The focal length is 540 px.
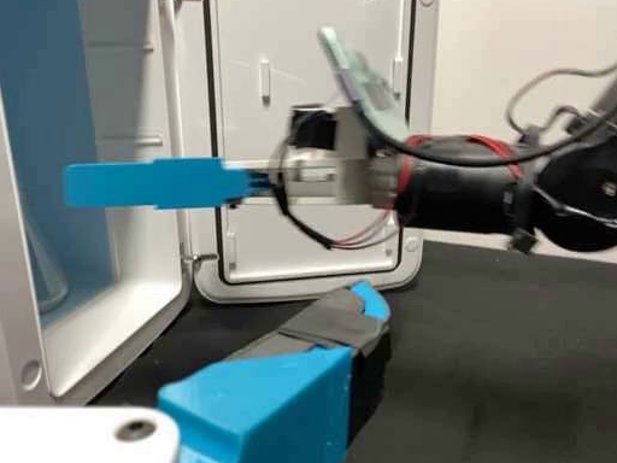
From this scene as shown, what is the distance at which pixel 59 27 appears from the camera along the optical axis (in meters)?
0.476

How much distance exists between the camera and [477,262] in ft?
2.374

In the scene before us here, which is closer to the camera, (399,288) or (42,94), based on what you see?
(42,94)

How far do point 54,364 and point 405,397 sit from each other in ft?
0.901

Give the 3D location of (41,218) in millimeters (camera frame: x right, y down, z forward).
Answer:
(-239, -11, 478)

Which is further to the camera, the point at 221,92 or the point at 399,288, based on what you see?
the point at 399,288

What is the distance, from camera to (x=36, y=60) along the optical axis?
1.497ft

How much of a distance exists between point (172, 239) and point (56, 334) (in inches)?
5.62

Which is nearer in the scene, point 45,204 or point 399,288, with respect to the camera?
point 45,204

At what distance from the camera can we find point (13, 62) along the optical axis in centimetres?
43.6

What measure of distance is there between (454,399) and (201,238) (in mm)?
289

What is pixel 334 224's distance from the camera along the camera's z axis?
0.592 metres

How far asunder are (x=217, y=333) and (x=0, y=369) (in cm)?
22.2

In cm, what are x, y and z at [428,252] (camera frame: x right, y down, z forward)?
(16.7, 3.0, 76.0)

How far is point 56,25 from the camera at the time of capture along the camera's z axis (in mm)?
473

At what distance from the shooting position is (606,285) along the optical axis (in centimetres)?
65.3

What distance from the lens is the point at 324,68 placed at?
1.780 ft

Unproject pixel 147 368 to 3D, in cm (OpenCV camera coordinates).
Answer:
(-14.0, 11.9, 46.2)

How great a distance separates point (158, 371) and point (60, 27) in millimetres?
315

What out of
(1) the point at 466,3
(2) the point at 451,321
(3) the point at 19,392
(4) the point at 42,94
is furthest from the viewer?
(1) the point at 466,3

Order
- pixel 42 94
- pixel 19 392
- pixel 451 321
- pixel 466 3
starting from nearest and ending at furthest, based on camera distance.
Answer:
pixel 19 392, pixel 42 94, pixel 451 321, pixel 466 3

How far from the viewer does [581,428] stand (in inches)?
15.53

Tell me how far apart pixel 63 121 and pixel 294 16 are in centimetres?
23.7
